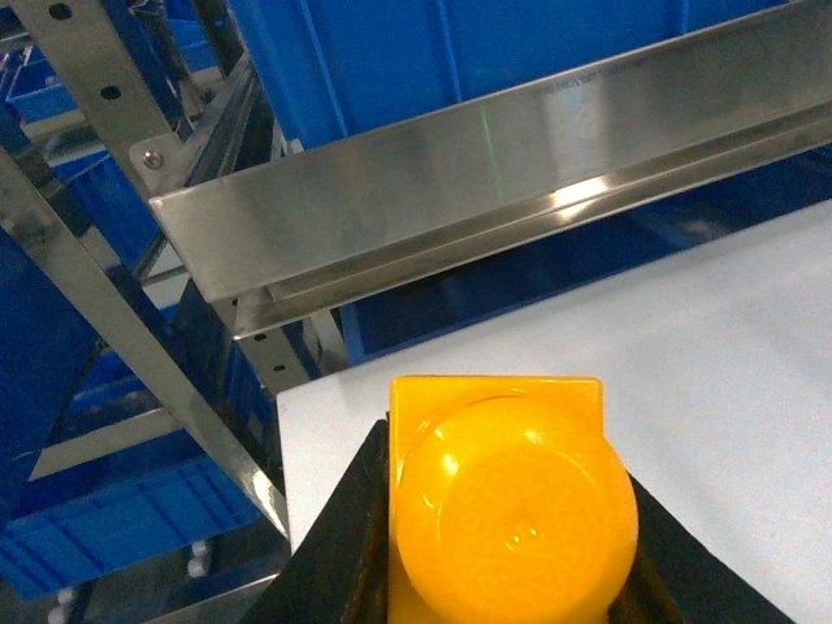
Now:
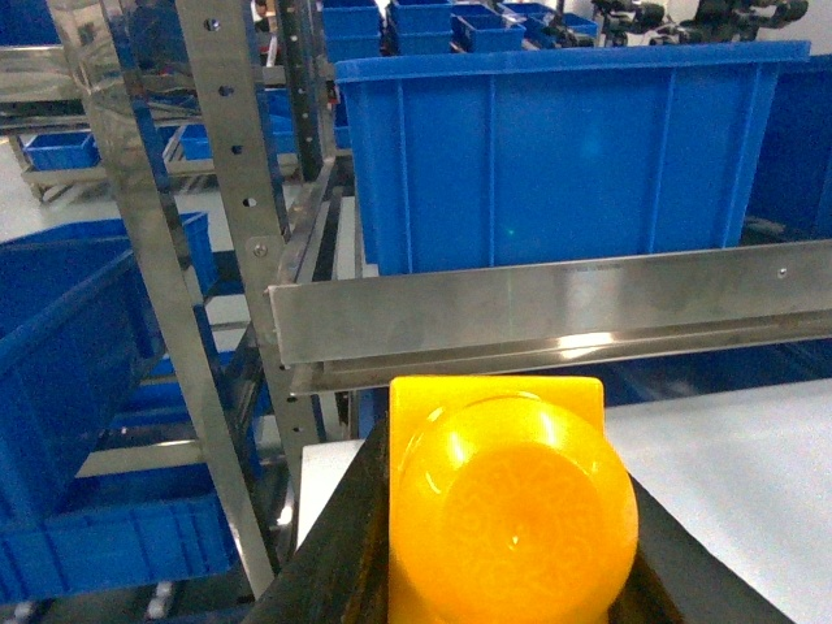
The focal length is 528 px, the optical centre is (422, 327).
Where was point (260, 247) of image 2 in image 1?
[151, 155]
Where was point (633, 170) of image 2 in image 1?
out of view
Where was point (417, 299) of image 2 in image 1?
[365, 173]
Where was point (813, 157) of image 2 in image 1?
out of view
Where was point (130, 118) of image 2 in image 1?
out of view
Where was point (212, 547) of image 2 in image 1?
[235, 500]
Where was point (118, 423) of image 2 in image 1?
[84, 401]
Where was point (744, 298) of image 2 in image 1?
[817, 75]
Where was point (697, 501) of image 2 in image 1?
[779, 360]
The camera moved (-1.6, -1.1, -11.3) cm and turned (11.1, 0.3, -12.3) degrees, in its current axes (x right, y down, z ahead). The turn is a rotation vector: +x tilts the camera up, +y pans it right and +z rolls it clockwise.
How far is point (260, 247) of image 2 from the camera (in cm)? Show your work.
Same point in image 1: (151, 155)
Lens distortion: small
With the camera's turn undone = (151, 155) rotated by (-11.1, -0.3, 12.3) degrees = (192, 211)
Disparity in x = 192 - 260 = -68 px
Pixels from centre = 192 - 422 = -230 px
Depth = (focal length * move right - pixels from centre * move ahead) / disparity = (528 * (-1.6) - (-230) * (-11.3)) / (-68) = (-844.8 - 2599) / (-68) = -3443.8 / (-68) = 50.6 cm
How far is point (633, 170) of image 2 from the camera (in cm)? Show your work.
Same point in image 1: out of view, so can't triangulate
Depth by eye ≈ 40.3 cm
